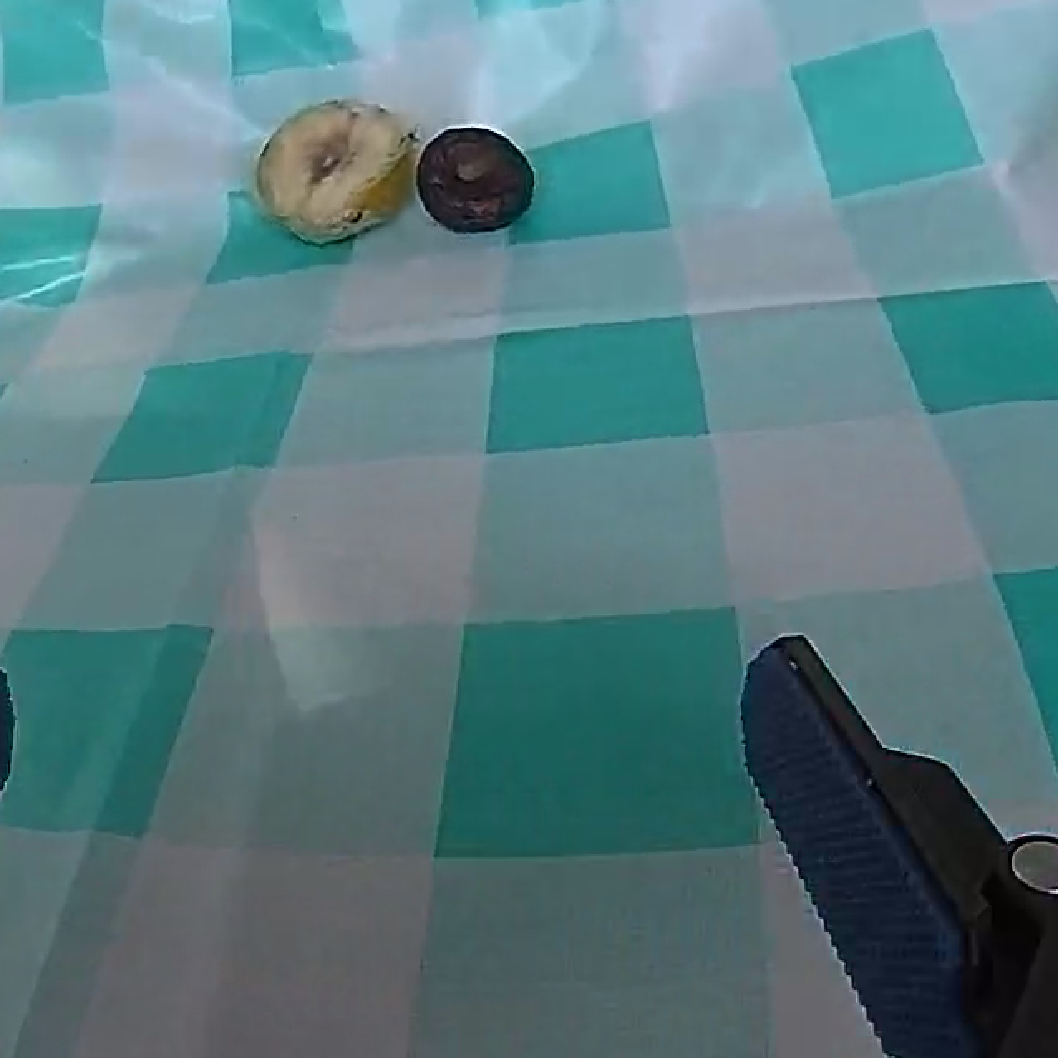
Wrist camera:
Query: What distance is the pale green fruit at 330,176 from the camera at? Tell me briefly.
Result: Somewhere near 0.374 meters.
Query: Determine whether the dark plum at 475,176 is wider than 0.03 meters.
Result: Yes.
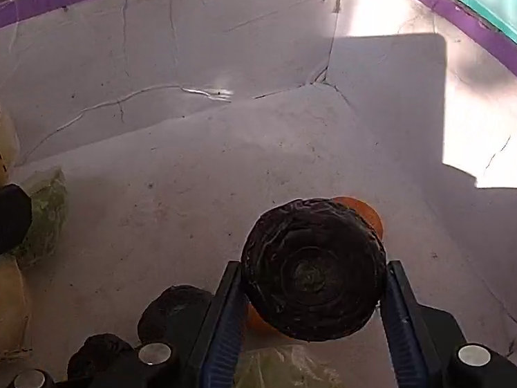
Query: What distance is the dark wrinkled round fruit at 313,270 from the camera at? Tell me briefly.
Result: Somewhere near 0.112 meters.
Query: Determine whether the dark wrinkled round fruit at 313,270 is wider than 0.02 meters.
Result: Yes.
